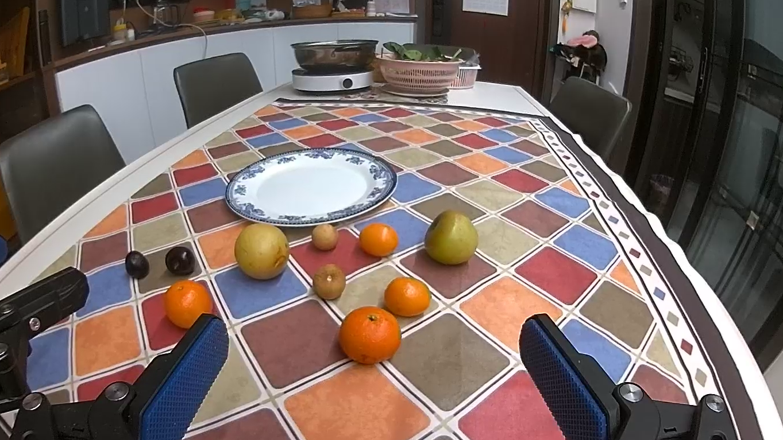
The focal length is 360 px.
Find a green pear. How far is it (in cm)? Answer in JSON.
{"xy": [450, 241], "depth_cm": 30.0}
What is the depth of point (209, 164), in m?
0.537
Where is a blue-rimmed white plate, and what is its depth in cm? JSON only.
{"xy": [328, 185], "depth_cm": 46.0}
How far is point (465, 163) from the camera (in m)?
0.534
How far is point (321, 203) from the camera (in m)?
0.416
